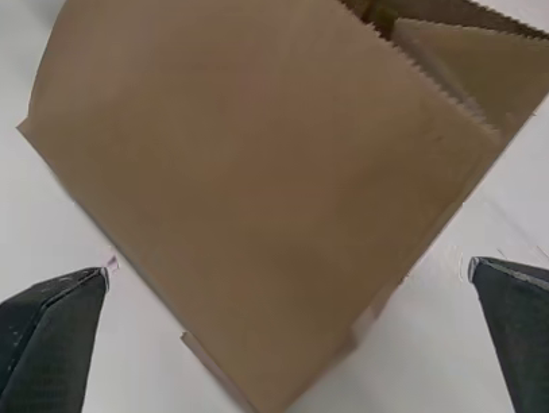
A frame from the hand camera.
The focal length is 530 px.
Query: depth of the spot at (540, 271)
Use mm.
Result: 89
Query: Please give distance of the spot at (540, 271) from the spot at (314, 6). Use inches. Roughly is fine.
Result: 5
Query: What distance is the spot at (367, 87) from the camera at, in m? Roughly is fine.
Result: 0.17
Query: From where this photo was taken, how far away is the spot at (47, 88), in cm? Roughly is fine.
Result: 27
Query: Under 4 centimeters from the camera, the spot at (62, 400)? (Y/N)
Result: N
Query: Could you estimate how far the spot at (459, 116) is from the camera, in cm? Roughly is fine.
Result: 16
